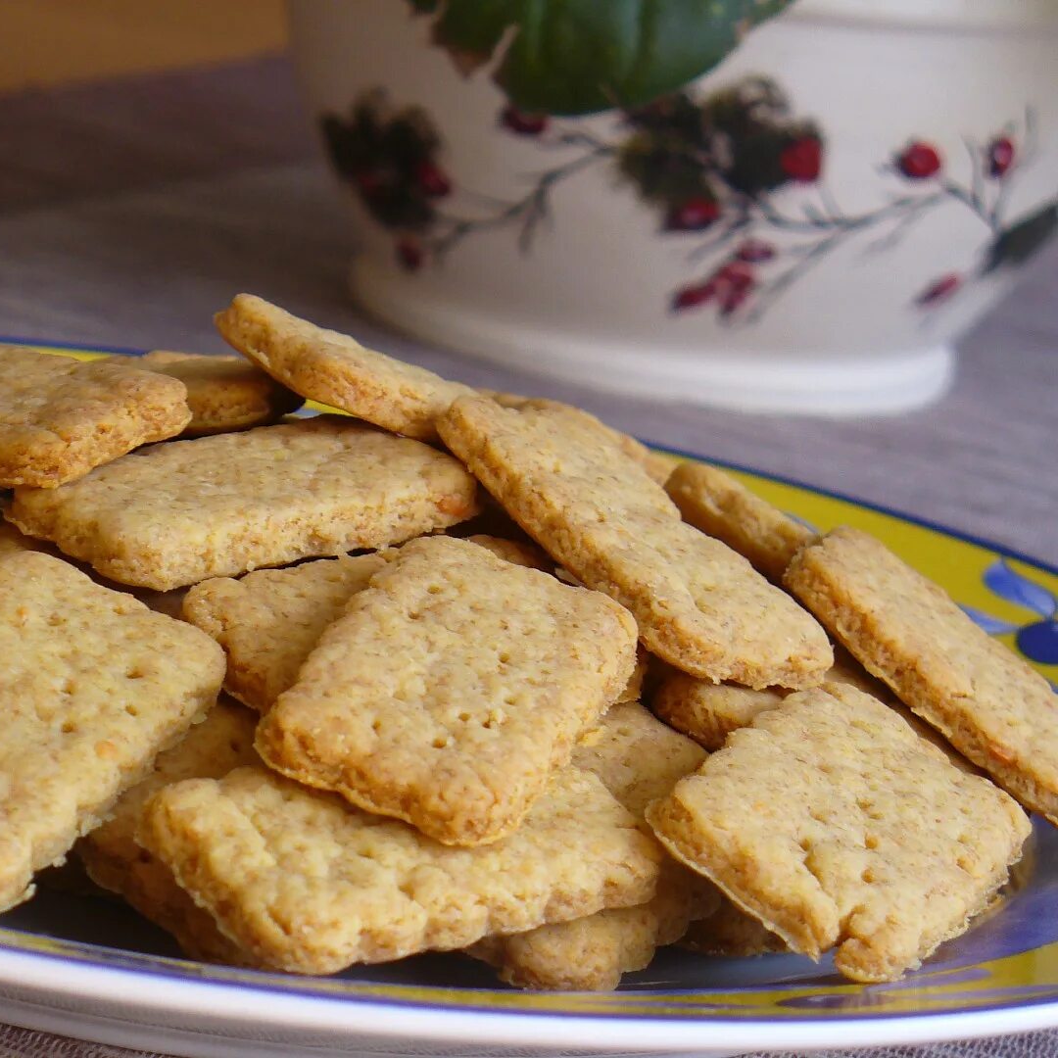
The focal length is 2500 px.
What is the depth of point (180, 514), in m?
0.326
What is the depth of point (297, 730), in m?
0.289
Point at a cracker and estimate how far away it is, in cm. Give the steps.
Position in the image: (387, 869)
Endpoints: (141, 843), (657, 869)
Size in the image = √((657 - 141)² + (869 - 843)²) = 517 px
Actual size ≈ 5.9 cm
Depth = focal length · actual size / size in the image = 2500 · 5.9 / 517 = 28.5 cm
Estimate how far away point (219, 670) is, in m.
0.309
